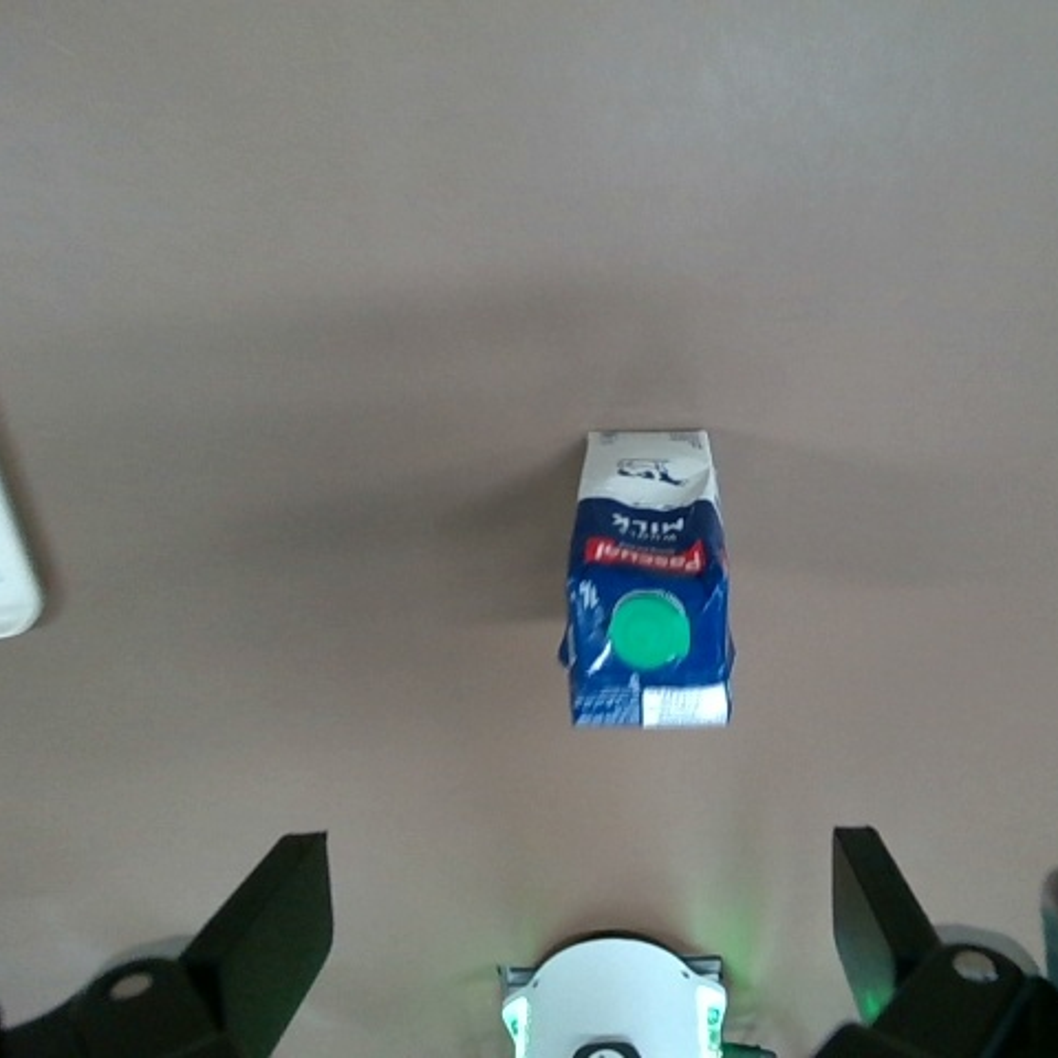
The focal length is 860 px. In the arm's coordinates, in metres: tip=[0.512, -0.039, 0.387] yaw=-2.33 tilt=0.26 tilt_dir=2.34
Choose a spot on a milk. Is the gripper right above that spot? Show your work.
Milk: pixel (649, 578)
Where the gripper would land: (620, 392)
Gap right in the picture ~ 0.015 m
Gap up in the picture ~ -0.039 m
Picture right, in the arm's axes = (cos(yaw), sin(yaw)) = (cos(-2.33), sin(-2.33)) = (-0.688, -0.725)
Picture up, in the arm's axes = (-sin(yaw), cos(yaw)) = (0.725, -0.688)
Move = gap right * picture right + gap up * picture up = 0.015 * (-0.688, -0.725) + (-0.039) * (0.725, -0.688) = (-0.039, 0.016) m
Target = tip + move = (0.512, -0.039) + (-0.039, 0.016) = (0.473, -0.023) m
Distance to move = sqrt((-0.039)**2 + 0.016**2) = 0.042 m
Lined up (within 0.02 m)? 0.042 >= 0.02, so no
